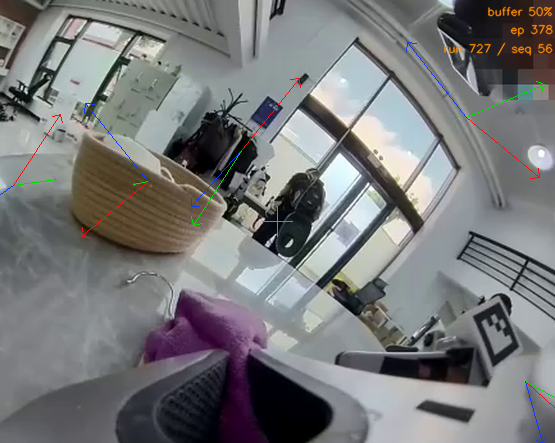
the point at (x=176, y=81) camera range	7.3 ft
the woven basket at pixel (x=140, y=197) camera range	0.5 ft
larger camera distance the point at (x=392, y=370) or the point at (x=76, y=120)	The point at (x=76, y=120)
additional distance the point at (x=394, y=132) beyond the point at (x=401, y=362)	11.4 ft
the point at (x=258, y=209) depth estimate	8.0 ft
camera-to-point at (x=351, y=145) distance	11.5 ft
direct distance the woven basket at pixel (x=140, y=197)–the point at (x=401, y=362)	1.0 ft
